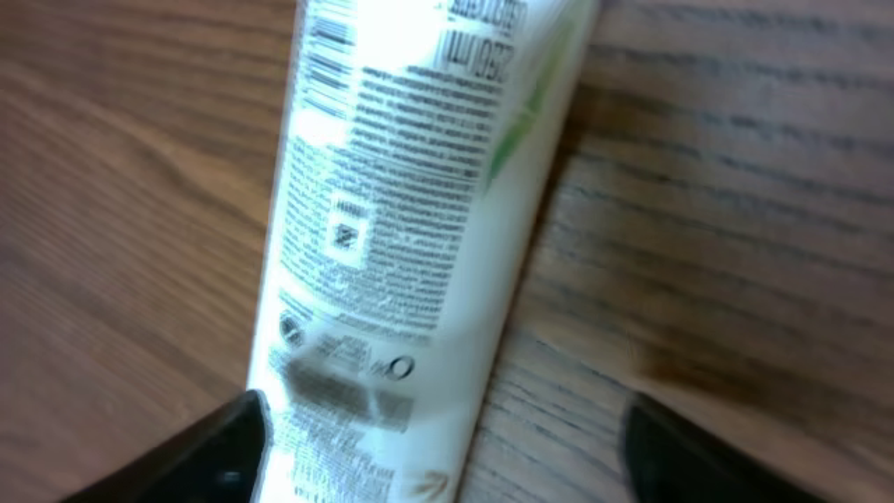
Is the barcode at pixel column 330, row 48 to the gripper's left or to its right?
Left, no doubt.
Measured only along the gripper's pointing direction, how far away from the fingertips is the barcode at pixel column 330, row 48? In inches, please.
0.3 in from the fingertips.
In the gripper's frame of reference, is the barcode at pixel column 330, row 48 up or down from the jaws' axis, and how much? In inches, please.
You'd move 2.8 in up.
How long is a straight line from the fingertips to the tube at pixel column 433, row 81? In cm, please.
About 6.6 cm straight-line.
